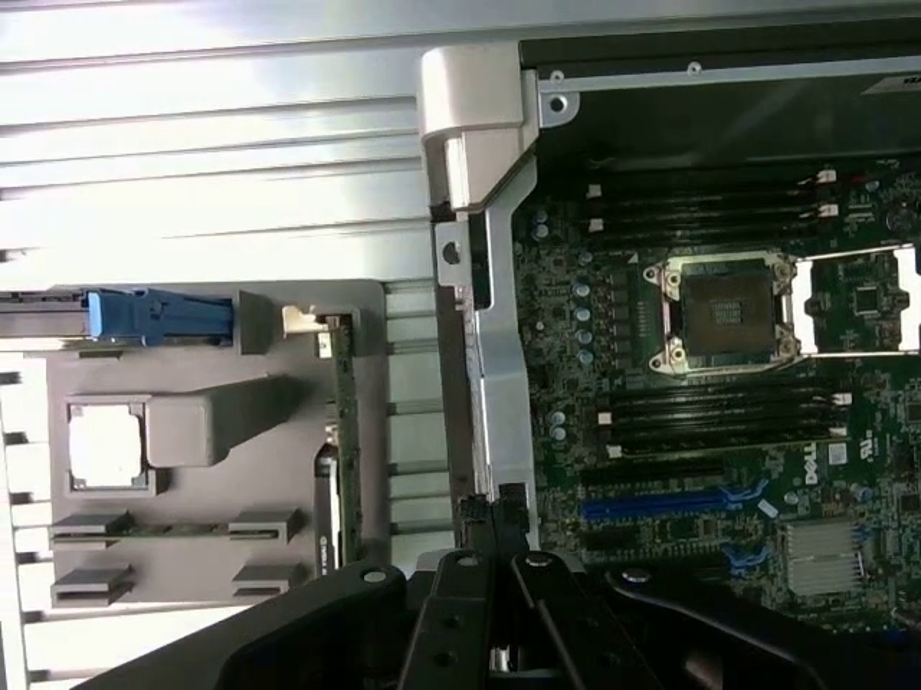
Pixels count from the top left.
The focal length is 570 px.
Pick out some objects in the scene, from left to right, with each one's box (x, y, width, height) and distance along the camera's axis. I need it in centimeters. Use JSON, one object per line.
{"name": "open computer chassis", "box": [420, 19, 501, 612], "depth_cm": 35.2}
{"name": "green computer motherboard", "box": [514, 160, 407, 471], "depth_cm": 35.4}

